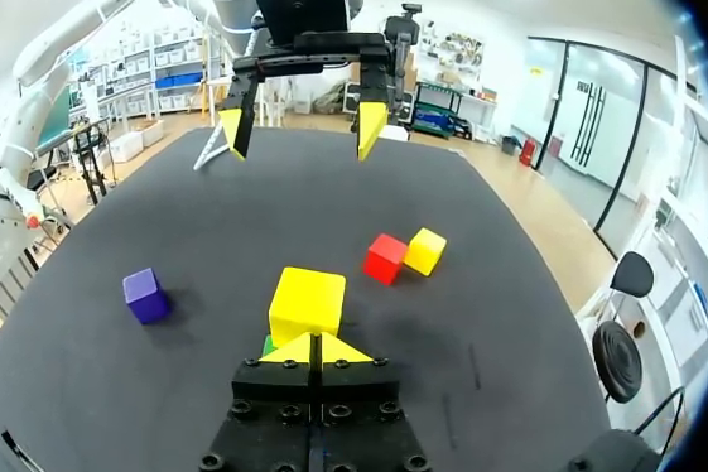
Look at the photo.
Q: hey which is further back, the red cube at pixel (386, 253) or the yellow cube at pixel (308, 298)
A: The red cube.
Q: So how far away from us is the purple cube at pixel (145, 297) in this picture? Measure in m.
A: 0.168 m.
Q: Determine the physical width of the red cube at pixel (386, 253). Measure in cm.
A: 3.2 cm.
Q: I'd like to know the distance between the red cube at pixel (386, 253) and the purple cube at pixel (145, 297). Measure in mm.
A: 207 mm.
